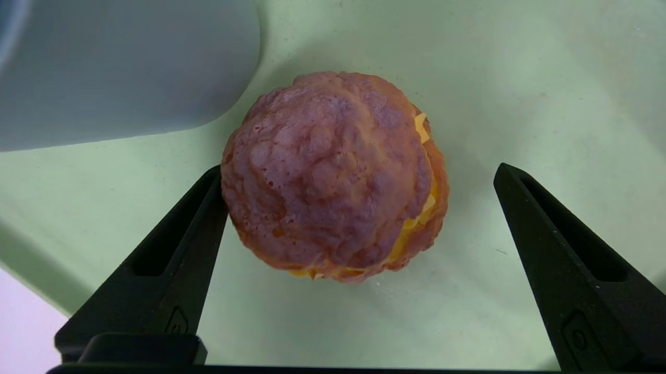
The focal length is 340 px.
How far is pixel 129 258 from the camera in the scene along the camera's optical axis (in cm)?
7.6

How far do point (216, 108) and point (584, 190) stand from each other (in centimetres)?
15.4

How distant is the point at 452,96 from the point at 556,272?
0.079 metres

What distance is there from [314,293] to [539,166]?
112 millimetres

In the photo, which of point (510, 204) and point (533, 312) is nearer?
point (510, 204)

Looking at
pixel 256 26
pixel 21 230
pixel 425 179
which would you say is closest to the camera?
pixel 425 179

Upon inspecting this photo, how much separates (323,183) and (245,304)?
0.101 metres

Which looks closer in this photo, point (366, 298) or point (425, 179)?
point (425, 179)

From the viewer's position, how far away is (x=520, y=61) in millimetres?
132

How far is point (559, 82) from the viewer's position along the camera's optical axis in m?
0.133

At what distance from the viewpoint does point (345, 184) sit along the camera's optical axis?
0.084m

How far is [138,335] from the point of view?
0.058 m

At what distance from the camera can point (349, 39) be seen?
0.433 ft

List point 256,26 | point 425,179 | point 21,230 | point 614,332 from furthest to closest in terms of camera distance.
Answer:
1. point 21,230
2. point 256,26
3. point 425,179
4. point 614,332

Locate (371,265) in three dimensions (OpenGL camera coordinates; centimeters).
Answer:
(1.0, -2.1, -9.3)

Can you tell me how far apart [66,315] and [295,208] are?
0.460 feet

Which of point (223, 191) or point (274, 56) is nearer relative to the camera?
point (223, 191)

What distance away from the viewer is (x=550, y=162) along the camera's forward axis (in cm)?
14.0

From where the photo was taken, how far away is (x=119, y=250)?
0.506ft

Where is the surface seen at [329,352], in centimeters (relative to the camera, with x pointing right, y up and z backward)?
(-0.3, -7.9, -16.1)

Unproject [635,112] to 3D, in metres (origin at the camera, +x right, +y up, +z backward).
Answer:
(0.121, 0.031, -0.135)

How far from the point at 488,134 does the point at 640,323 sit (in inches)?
3.53

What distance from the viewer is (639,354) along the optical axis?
61mm
